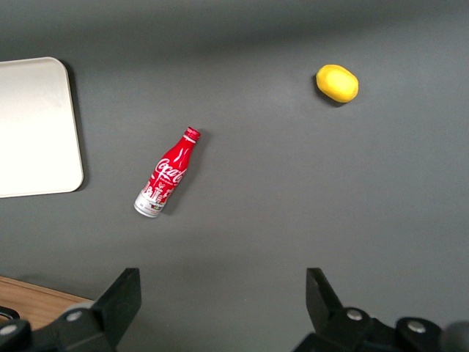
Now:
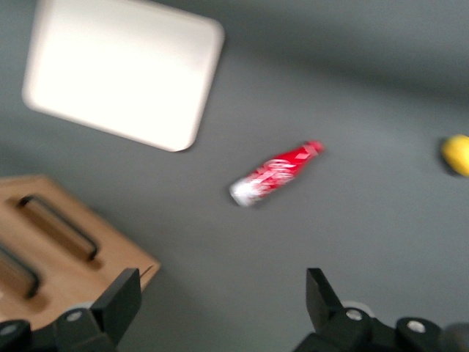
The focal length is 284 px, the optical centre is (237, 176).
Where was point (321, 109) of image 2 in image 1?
[187, 95]
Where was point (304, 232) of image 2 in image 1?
[224, 218]
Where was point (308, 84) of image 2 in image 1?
[165, 77]
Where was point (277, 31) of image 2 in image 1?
[115, 40]
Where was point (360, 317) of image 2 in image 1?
on the gripper
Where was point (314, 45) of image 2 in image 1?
[154, 38]
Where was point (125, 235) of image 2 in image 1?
[62, 289]
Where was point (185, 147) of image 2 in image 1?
[81, 182]
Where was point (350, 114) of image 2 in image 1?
[216, 88]
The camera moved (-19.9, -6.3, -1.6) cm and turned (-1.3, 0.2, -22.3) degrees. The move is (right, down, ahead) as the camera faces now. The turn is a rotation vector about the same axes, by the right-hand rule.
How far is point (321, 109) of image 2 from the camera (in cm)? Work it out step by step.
In image 1: (187, 95)
Lens distortion: small
Corrected for the turn = (187, 95) rotated by (1.3, -0.2, 22.3) degrees = (222, 75)
Shift in x = 222 - 321 = -99 px
Pixels from centre = 222 - 237 = -15 px
Depth = (focal length * move right - pixels from centre * move ahead) / shift = (284 * (-19.9) - (-15) * (-1.6)) / (-99) = (-5651.6 - 24) / (-99) = -5675.6 / (-99) = 57.3 cm
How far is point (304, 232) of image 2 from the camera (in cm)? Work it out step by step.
In image 1: (224, 218)
Lens distortion: small
Corrected for the turn = (224, 218) rotated by (1.3, -0.2, 22.3) degrees = (209, 203)
Shift in x = 209 - 304 = -95 px
Pixels from centre = 209 - 237 = -28 px
Depth = (focal length * move right - pixels from centre * move ahead) / shift = (284 * (-19.9) - (-28) * (-1.6)) / (-95) = (-5651.6 - 44.8) / (-95) = -5696.4 / (-95) = 60.0 cm
